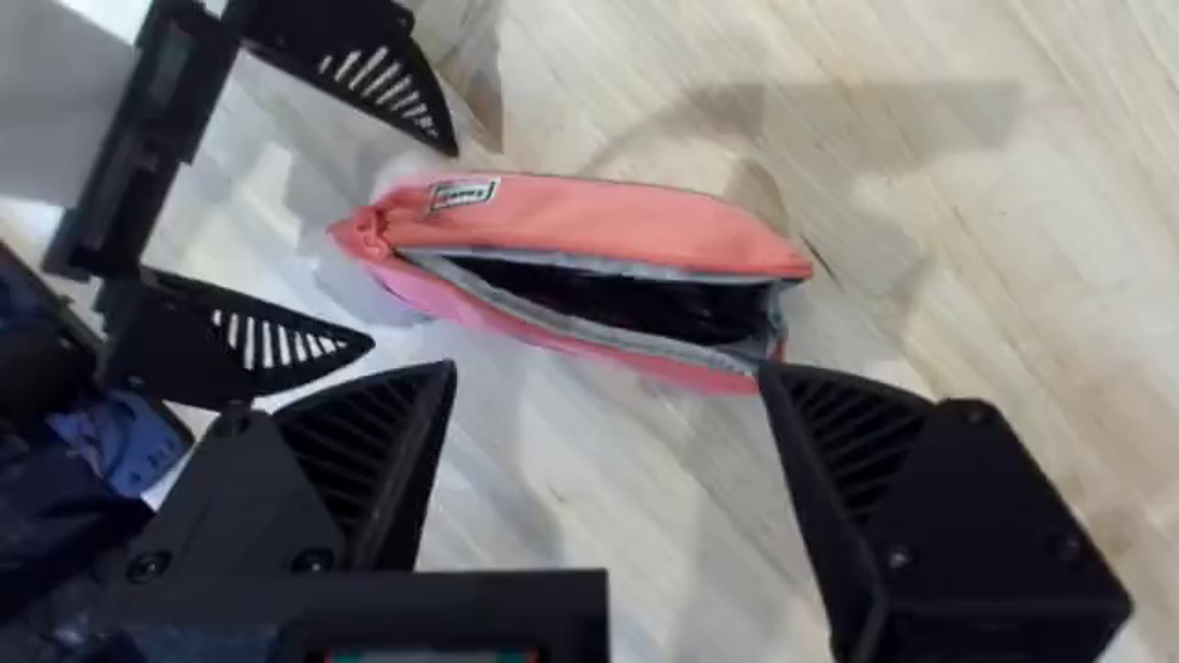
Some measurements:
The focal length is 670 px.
The longest side of the bag is approximately 0.196m.
Width-wise, the bag comes in at 0.077m.
Measured from the camera, the bag is 0.284m away.
